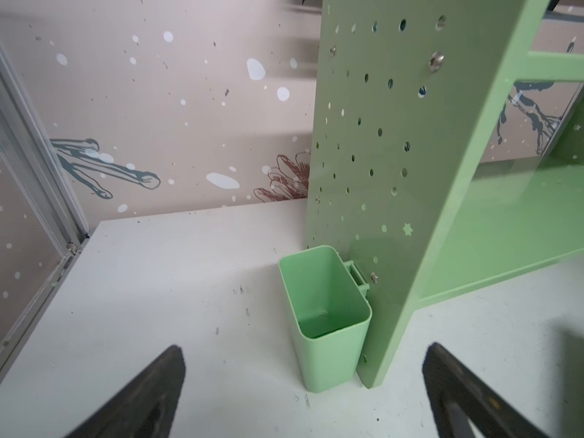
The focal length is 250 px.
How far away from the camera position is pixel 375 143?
18.1cm

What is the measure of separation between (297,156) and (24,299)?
49.0 centimetres

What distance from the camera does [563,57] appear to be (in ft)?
0.365

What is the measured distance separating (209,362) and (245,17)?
45.9 cm

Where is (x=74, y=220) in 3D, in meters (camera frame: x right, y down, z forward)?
(-0.385, 0.001, 0.455)

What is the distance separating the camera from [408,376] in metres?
0.261

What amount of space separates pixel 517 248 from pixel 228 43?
46.7 centimetres

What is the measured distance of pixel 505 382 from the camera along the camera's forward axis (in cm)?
25.6

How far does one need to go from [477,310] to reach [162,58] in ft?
1.890

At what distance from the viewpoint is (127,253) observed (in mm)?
406

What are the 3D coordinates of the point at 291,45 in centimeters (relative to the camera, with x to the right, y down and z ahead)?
(0.0, -28.3, 42.4)

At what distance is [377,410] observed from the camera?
23.8 cm

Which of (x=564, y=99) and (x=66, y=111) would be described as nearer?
(x=66, y=111)

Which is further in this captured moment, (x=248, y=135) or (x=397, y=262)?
(x=248, y=135)

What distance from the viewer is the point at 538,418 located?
231 mm

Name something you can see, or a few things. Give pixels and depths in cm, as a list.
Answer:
- small green cup (327, 315): 30.4 cm

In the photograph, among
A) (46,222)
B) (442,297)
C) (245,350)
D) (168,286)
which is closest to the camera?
(442,297)

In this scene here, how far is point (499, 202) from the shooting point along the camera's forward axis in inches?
11.89
